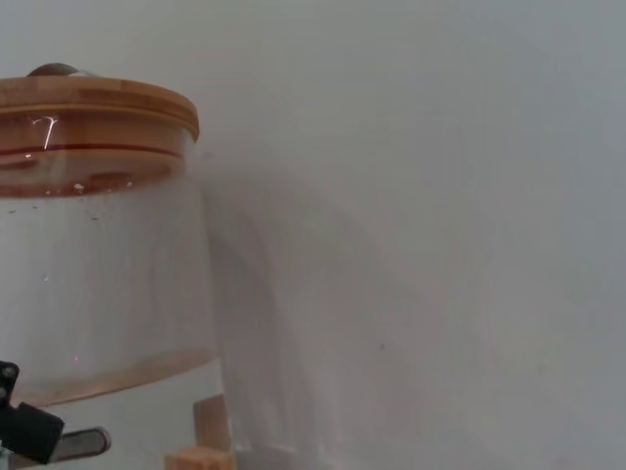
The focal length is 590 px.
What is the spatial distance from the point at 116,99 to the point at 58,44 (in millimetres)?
234

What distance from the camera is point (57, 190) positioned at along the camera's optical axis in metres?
0.277

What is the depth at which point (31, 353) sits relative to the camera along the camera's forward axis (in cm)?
27.0

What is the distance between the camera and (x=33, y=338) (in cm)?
27.1

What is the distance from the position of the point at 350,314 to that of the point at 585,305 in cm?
14.0

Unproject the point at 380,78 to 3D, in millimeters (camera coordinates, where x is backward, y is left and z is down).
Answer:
(-378, -39, -101)

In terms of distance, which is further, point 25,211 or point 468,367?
point 468,367

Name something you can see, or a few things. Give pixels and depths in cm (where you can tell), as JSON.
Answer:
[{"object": "chrome faucet lever", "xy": [84, 443], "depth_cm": 27.4}, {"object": "glass dispenser", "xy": [99, 274]}, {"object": "wooden lid", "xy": [92, 104], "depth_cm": 27.1}]

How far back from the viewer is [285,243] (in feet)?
1.319

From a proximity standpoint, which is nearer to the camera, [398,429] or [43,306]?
[43,306]

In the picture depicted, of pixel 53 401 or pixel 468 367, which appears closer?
pixel 53 401

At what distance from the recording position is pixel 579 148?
1.119 feet

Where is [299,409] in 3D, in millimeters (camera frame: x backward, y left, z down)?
(-402, 13, 117)

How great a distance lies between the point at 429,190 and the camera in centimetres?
36.9

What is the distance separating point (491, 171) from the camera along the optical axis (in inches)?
14.05

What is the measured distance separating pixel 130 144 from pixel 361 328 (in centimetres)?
18.6

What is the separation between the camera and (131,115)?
0.284 m

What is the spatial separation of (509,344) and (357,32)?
217 millimetres
